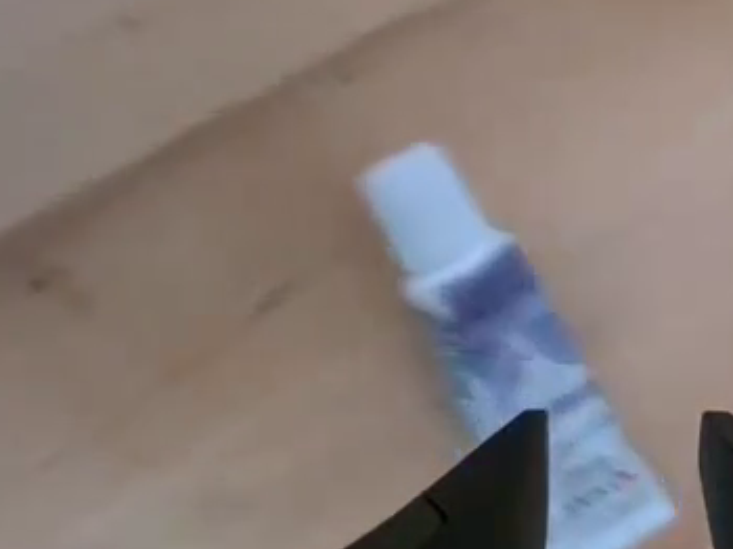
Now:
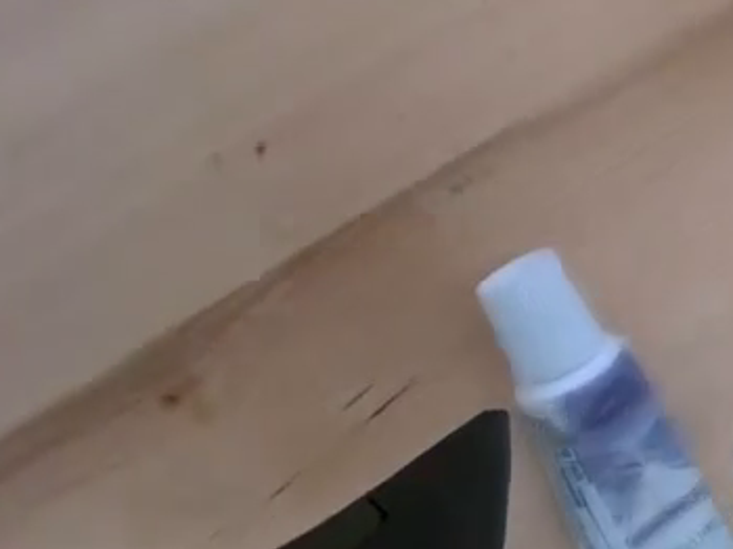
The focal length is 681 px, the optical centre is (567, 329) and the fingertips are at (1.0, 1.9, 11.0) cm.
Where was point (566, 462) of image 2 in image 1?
[449, 353]
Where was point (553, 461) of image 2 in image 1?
[436, 353]
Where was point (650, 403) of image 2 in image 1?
[534, 299]
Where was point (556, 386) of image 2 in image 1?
[434, 277]
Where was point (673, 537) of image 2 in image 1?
[562, 432]
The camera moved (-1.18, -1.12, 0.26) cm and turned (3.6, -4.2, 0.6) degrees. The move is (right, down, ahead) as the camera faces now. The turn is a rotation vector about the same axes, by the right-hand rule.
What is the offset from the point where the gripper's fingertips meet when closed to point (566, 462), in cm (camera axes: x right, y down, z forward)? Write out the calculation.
In image 1: (449, 353)
Lens distortion: small
Without the rotation = (449, 353) rotated by (-3.6, 4.2, -0.6) degrees = (500, 397)
Parallax in x = 500 − 566 = -66 px
Pixels from centre = 500 − 567 = -67 px
Depth = (focal length × move right − pixels from centre × move ahead) ÷ parallax = (681 × (-1.18) − (-67) × 0.26) ÷ (-66) = (-803.58 − (-17.42)) ÷ (-66) = -786.16 ÷ (-66) = 11.9 cm
Right of the camera = (x − centre x) × depth ÷ focal length = (566 − 567) × 11.9 ÷ 681 = 0.0 cm
Down from the camera = (y − centre y) × depth ÷ focal length = (462 − 329) × 11.9 ÷ 681 = 2.3 cm
From the fingertips = (right, down, depth) − fingertips = (0.0, 2.3, 11.9) − (1.0, 1.9, 11.0) = (-1.0, 0.4, 0.9) cm
If I closed now, would that point be between the fingertips? maybe
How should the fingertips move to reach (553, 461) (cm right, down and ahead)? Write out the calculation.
In image 1: (436, 353)
Lens distortion: small
Without the rotation = (436, 353) rotated by (-3.6, 4.2, -0.6) degrees = (487, 397)
Parallax in x = 487 − 553 = -66 px
Pixels from centre = 487 − 567 = -80 px
Depth = (focal length × move right − pixels from centre × move ahead) ÷ parallax = (681 × (-1.18) − (-80) × 0.26) ÷ (-66) = (-803.58 − (-20.8)) ÷ (-66) = -782.78 ÷ (-66) = 11.9 cm
Right of the camera = (x − centre x) × depth ÷ focal length = (553 − 567) × 11.9 ÷ 681 = -0.2 cm
Down from the camera = (y − centre y) × depth ÷ focal length = (461 − 329) × 11.9 ÷ 681 = 2.3 cm
From the fingertips = (right, down, depth) − fingertips = (-0.2, 2.3, 11.9) − (1.0, 1.9, 11.0) = (-1.2, 0.4, 0.9) cm
If I closed now, would that point be between the fingertips? maybe
